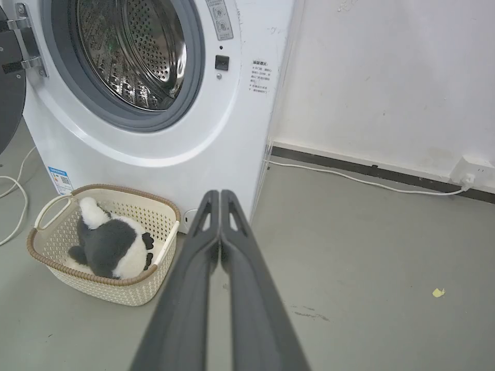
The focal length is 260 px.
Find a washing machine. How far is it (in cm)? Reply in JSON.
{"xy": [143, 78], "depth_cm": 55.1}
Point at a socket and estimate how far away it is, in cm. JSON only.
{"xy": [473, 166], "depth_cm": 81.9}
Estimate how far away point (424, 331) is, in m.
0.554
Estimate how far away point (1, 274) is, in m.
0.617
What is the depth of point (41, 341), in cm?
50.8
